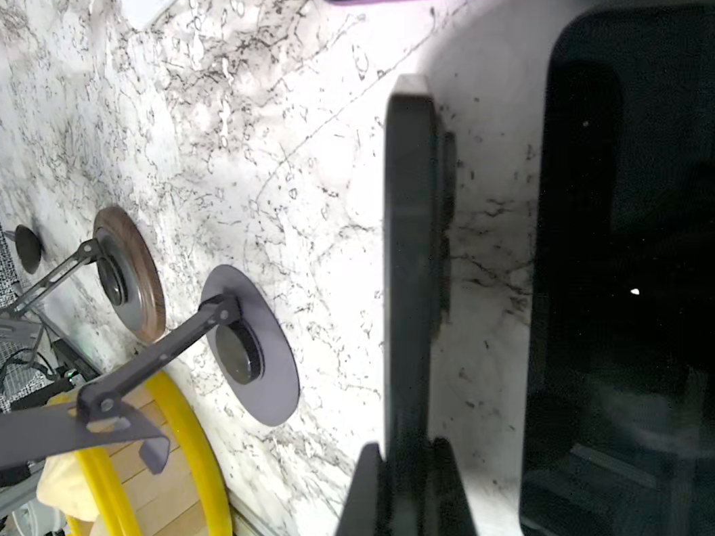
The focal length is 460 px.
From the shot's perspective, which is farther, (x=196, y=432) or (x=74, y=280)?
(x=74, y=280)

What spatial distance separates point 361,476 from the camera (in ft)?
0.284

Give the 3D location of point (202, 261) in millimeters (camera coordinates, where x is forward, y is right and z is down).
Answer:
(258, -83, -5)

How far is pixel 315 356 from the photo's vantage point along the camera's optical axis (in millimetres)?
209

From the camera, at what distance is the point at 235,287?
239 millimetres

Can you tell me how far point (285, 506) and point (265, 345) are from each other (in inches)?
4.08

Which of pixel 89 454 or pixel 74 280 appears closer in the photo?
pixel 89 454

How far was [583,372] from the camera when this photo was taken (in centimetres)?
11.2

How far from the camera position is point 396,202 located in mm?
67

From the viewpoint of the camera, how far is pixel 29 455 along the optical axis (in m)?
0.190

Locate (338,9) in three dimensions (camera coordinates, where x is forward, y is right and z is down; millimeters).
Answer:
(135, -6, -75)

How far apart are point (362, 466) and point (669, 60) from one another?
90 mm

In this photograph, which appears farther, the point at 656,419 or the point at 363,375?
the point at 363,375

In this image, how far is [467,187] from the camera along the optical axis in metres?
0.124

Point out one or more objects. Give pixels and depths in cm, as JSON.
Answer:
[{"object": "flat phone", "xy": [683, 313], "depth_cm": 9.1}]

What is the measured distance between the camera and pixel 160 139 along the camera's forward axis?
0.811ft

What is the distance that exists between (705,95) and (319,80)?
0.369ft

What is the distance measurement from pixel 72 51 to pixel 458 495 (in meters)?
0.334
